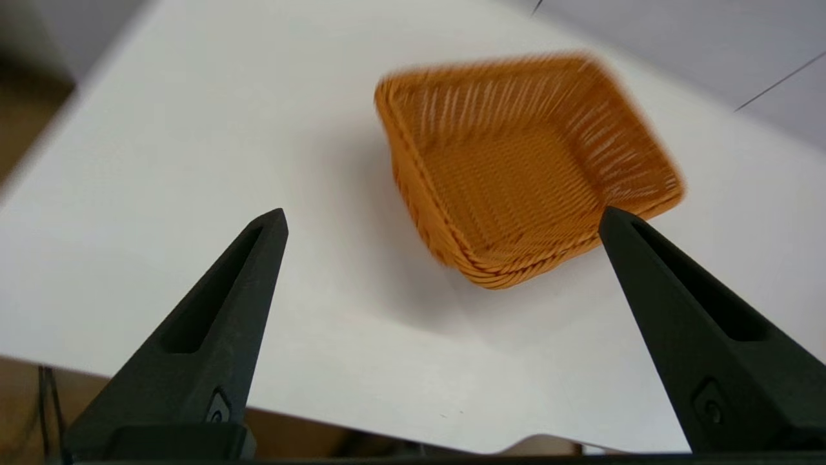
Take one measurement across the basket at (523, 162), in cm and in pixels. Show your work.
Actual span: about 18.9 cm
Edge pixels: (479, 63), (575, 256)
Span in pixels = sqrt((575 - 479)^2 + (256 - 63)^2) = 216 px
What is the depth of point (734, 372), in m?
0.072
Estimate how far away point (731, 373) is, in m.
0.073
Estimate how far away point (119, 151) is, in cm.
30.3
